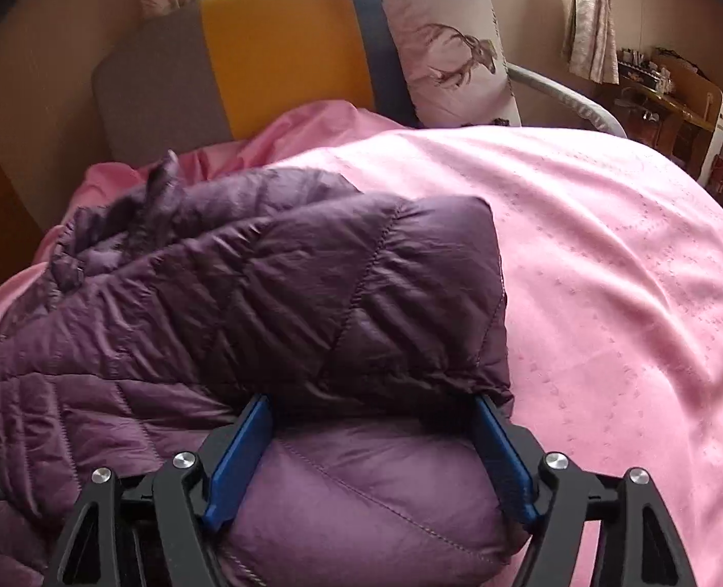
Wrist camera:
how far away is the pink bedspread at x=626, y=281 from the camera in this shot
Tell me briefly. -> 0.138 m.
Could you estimate how far the deer-print pillow at x=446, y=52 is from the camera? Tell me briefly. -> About 0.558 m.
camera to the jacket at x=216, y=308 distance pls
Answer in a sentence. -> That's 0.122 m.
The point at x=242, y=306 is how far from the camera? Tell me briefly. -> Estimated at 0.117 m.
How far does the camera sit from the point at x=237, y=370? Tell me briefly. -> Somewhere near 0.113 m.
For this image, determine the depth of the point at x=332, y=144. Tell me briefly. -> Maybe 0.598 m.
